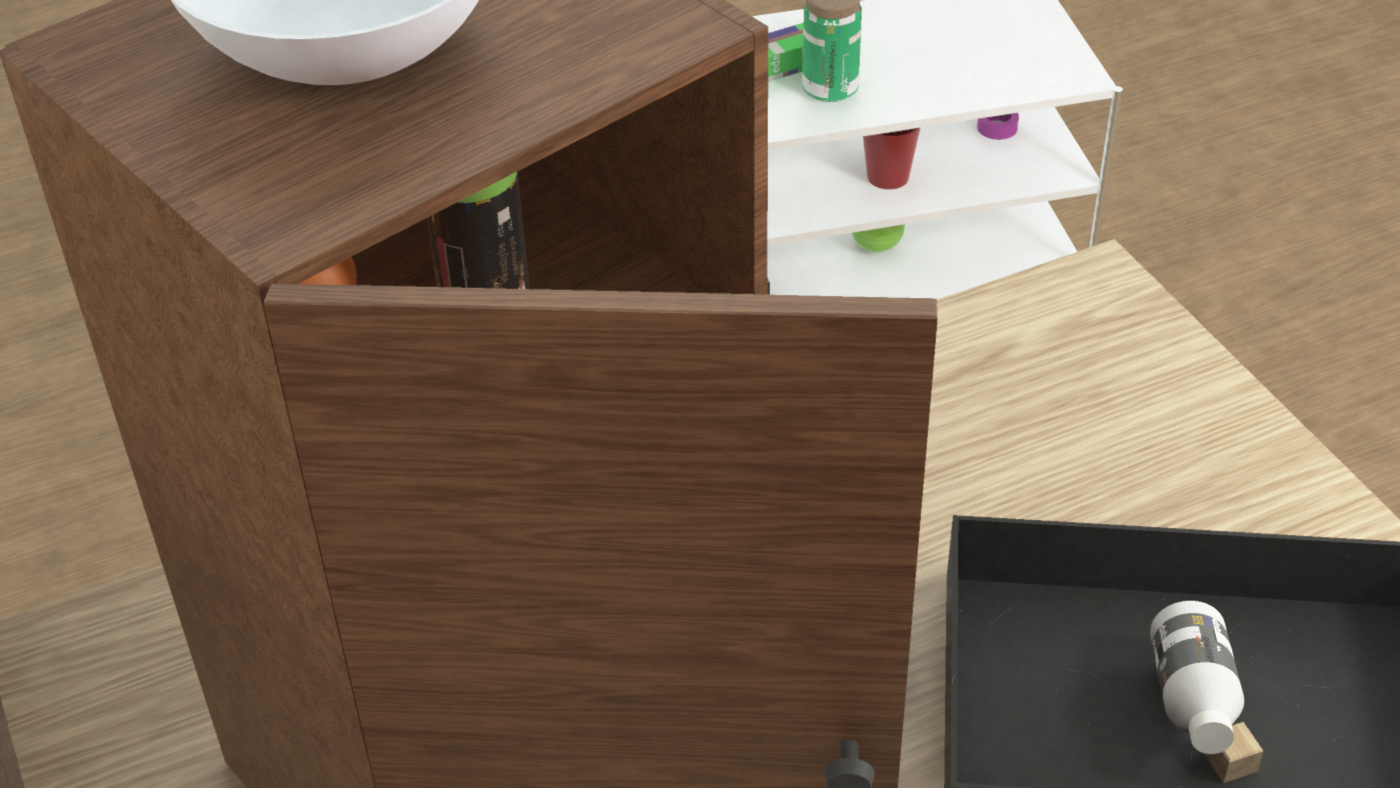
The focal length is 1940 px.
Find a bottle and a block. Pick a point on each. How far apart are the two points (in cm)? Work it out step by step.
Bottle: pixel (1197, 673), depth ~ 141.1 cm
Block: pixel (1237, 755), depth ~ 142.1 cm
Offset in the image plane ~ 6.9 cm
Depth offset = 142.1 - 141.1 = 1.0 cm
Total distance = sqrt(offset in the image plane**2 + depth offset**2) = sqrt(6.9**2 + 1.0**2) = 7.0 cm
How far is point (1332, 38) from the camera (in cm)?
360.8
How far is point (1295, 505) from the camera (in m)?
1.643
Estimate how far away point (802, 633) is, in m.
1.020
